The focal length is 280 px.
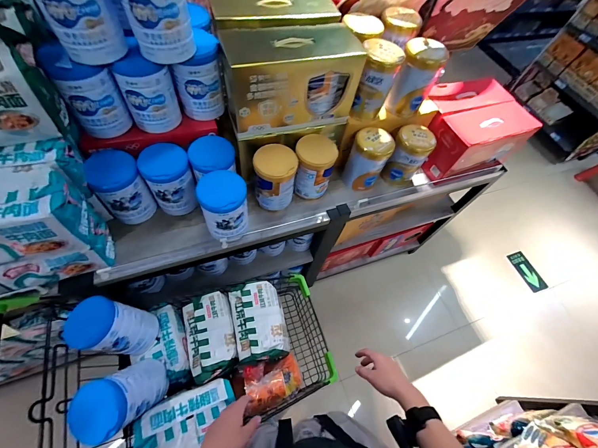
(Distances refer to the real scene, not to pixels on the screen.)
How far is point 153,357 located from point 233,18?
0.962m

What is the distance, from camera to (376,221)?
4.053 ft

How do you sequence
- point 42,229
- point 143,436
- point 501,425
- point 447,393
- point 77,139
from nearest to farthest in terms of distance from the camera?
point 42,229, point 143,436, point 77,139, point 501,425, point 447,393

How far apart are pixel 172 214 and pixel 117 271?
21.8 centimetres

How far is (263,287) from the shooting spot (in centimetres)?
89.9

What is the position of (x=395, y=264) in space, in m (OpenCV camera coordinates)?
(0.641, 0.270, 1.861)

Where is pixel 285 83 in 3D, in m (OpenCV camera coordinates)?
(-0.034, -0.356, 0.708)

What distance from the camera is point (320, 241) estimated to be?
3.803ft

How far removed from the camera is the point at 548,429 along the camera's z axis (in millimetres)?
1002

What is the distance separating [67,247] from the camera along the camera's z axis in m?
0.642

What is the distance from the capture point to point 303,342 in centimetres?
109.1

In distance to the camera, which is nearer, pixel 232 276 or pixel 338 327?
pixel 232 276

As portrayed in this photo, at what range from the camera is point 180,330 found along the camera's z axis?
2.853 feet

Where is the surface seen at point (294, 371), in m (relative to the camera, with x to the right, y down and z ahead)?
(-0.014, 0.479, 0.911)

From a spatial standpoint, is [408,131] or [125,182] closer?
[125,182]

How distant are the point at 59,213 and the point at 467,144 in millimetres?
1092

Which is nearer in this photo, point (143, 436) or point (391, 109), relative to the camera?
point (143, 436)

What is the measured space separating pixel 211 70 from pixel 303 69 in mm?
241

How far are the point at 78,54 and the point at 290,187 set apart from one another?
579 millimetres

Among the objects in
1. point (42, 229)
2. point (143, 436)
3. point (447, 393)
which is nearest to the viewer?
point (42, 229)

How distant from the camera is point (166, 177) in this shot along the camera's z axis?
2.521 feet

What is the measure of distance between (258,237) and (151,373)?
1.538 feet

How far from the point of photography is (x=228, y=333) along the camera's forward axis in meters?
0.842
